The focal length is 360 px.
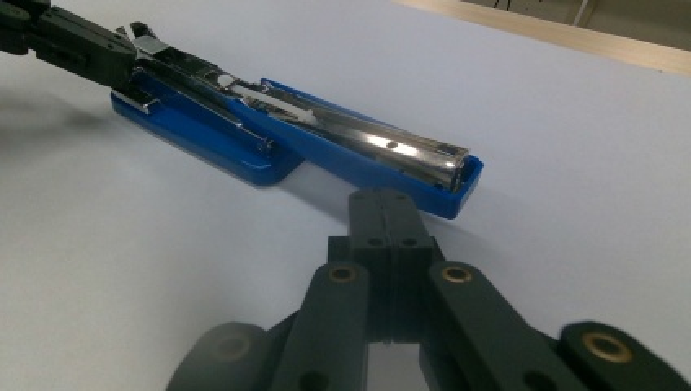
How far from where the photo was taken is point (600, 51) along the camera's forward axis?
0.978 feet

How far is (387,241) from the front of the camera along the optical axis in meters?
0.073

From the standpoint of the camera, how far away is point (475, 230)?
151mm

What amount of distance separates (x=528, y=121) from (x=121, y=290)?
0.709ft

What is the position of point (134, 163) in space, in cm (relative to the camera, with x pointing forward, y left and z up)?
(18.2, 10.9, 1.6)

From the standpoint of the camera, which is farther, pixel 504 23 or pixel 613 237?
pixel 504 23

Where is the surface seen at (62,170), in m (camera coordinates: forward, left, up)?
(0.180, 0.145, 0.013)

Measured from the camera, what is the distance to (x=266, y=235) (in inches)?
5.94

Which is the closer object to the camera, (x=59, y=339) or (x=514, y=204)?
(x=59, y=339)

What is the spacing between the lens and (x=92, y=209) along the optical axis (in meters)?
0.162

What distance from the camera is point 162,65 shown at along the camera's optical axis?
0.190 meters

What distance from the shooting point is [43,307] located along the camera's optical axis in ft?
0.427

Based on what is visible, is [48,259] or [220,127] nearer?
[48,259]

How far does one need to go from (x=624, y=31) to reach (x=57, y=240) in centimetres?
146.5

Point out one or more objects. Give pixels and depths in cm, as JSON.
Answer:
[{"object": "shiny steel rail", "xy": [408, 147], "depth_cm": 12.9}, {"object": "stapler", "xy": [326, 139], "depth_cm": 14.6}]

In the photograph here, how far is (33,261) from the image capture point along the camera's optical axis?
0.471 ft

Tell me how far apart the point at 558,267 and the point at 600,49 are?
26.2 cm

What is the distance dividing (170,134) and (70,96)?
3.83 inches
